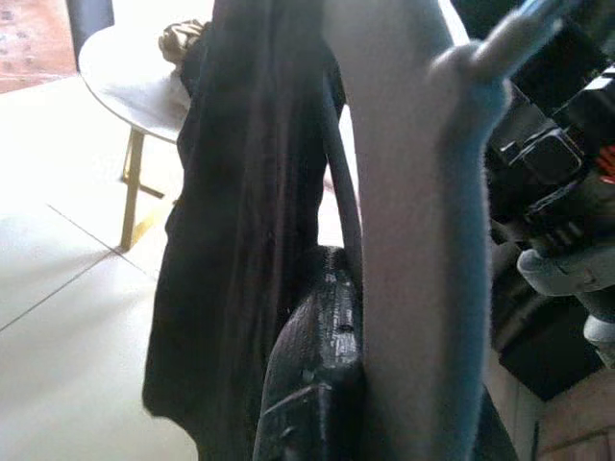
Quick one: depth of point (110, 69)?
I'd estimate 782 millimetres.

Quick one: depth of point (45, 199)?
I'd estimate 1006 millimetres.

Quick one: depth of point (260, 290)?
I'd estimate 93 millimetres.

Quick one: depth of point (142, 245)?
I'd estimate 1007 millimetres.

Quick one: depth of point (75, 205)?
I'd estimate 1020 millimetres.

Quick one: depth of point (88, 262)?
I'd estimate 935 millimetres.

